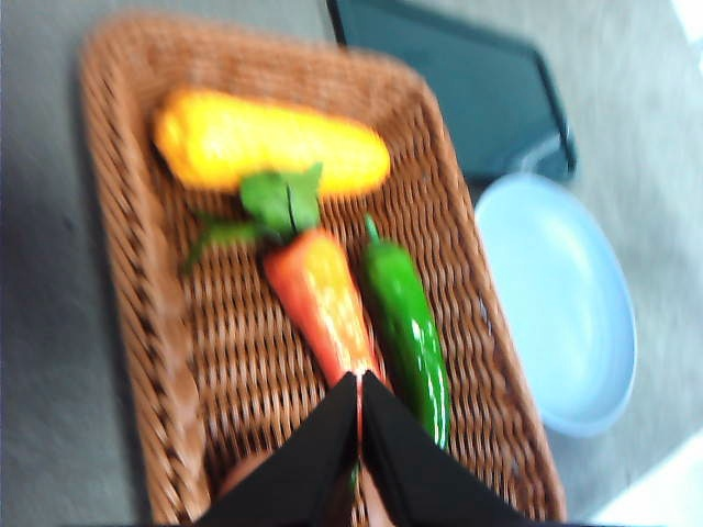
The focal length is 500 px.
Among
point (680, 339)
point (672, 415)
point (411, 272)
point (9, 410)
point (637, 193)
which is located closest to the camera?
point (9, 410)

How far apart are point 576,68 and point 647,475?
1.430 feet

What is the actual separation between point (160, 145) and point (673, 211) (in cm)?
61.3

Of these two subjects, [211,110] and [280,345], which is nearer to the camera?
[211,110]

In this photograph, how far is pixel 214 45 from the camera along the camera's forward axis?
0.765ft

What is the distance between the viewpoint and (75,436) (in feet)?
0.68

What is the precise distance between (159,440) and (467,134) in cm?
33.9

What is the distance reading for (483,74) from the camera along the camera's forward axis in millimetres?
461

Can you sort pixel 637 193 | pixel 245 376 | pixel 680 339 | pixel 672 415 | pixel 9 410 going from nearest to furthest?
pixel 9 410 → pixel 245 376 → pixel 672 415 → pixel 680 339 → pixel 637 193

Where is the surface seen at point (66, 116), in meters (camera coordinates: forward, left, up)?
(0.246, 0.147, 0.072)

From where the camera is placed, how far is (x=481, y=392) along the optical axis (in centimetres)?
28.2

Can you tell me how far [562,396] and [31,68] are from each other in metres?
0.40

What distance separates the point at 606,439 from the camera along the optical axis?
40.8 centimetres

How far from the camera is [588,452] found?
390 mm

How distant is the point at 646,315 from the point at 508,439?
0.31 m

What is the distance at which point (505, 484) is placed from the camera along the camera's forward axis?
27.5 cm

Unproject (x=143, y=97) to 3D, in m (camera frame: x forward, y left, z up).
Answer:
(0.227, 0.101, 0.075)

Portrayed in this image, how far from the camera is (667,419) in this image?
468 millimetres

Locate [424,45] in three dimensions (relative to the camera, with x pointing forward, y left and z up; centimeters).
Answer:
(42.2, -5.0, 18.3)

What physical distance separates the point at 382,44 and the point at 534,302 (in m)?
0.24

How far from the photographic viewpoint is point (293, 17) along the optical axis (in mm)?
355

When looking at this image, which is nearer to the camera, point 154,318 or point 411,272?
point 154,318
